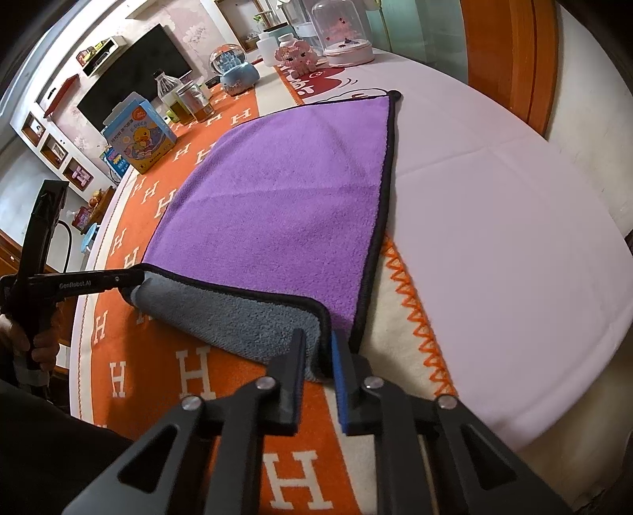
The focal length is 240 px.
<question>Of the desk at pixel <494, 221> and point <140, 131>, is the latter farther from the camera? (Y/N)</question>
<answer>Y.</answer>
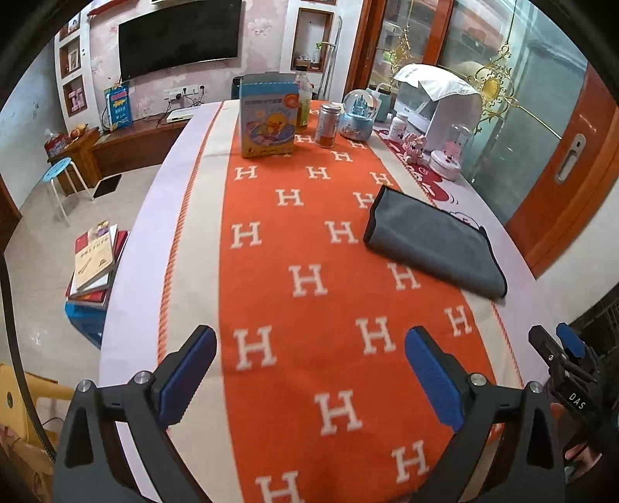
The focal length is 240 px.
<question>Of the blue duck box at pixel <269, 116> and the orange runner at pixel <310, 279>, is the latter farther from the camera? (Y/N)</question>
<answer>N.</answer>
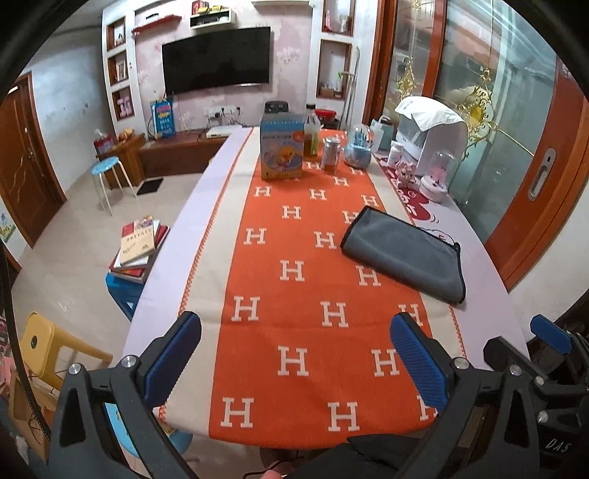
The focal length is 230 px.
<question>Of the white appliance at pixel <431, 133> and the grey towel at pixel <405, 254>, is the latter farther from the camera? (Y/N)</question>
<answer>N.</answer>
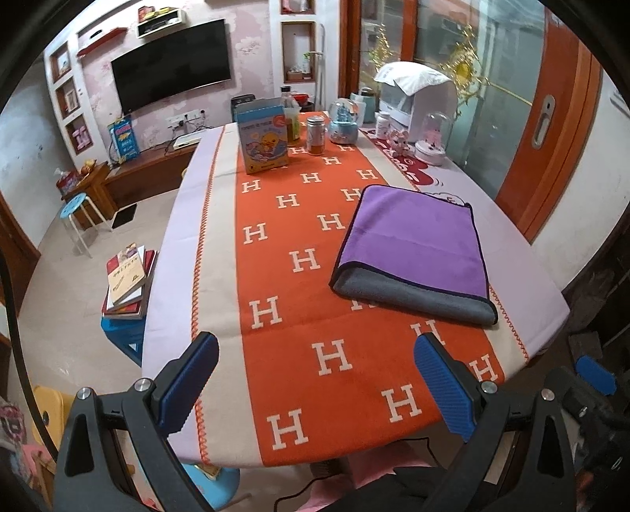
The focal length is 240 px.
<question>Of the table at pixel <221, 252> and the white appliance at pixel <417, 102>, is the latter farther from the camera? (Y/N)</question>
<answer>Y.</answer>
